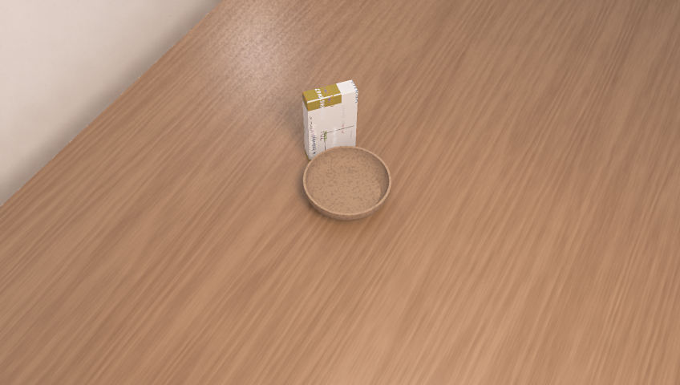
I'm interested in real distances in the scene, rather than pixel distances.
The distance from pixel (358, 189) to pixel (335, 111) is 4.8 in.
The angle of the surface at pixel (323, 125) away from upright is 0 degrees.
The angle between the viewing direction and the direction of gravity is 37 degrees.
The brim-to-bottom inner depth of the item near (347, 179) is 1.1 in.
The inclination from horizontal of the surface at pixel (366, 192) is 0 degrees.
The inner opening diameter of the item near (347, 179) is 4.7 in.
